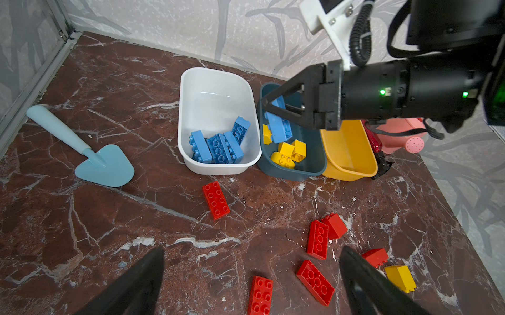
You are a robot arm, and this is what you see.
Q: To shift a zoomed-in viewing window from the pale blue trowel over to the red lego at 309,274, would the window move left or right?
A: right
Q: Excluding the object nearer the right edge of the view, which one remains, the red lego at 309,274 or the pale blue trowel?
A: the pale blue trowel
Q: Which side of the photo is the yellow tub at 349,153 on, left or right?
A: right
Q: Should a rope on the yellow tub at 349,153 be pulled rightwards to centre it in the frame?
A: no
